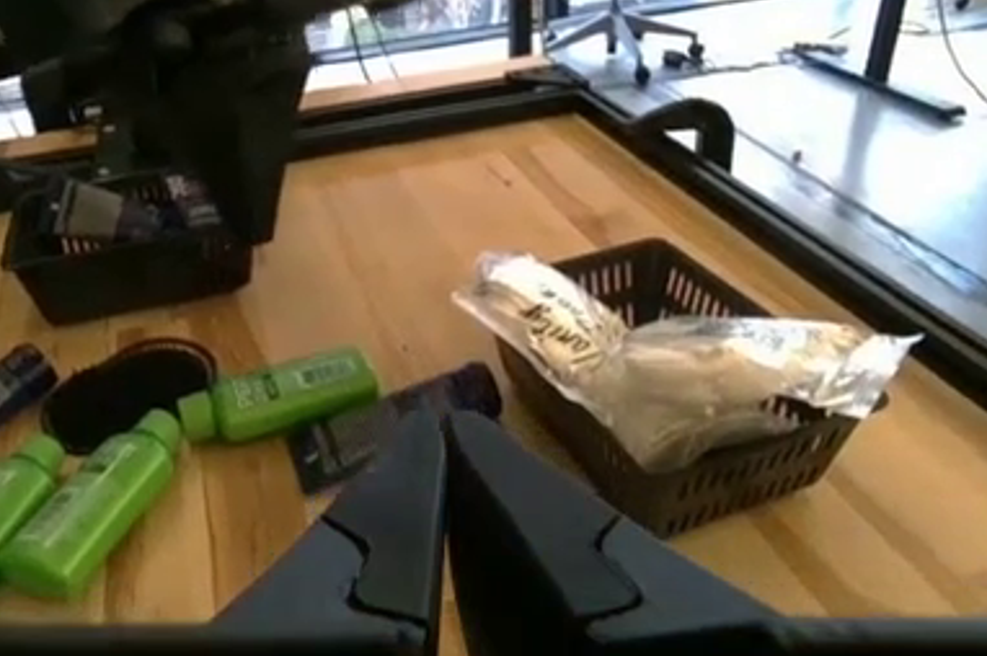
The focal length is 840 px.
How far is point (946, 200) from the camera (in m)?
2.25
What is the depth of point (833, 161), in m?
2.52
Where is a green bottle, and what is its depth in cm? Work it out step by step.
Position in the image: (55, 553)
Endpoints: (21, 590), (179, 426)
Size in pixels = sqrt((179 - 21)^2 + (590 - 426)^2) = 228 px
Real size: about 9.8 cm
Depth = focal length * real size / size in pixels = 840 * 9.8 / 228 = 36.1 cm
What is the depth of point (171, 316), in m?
0.52
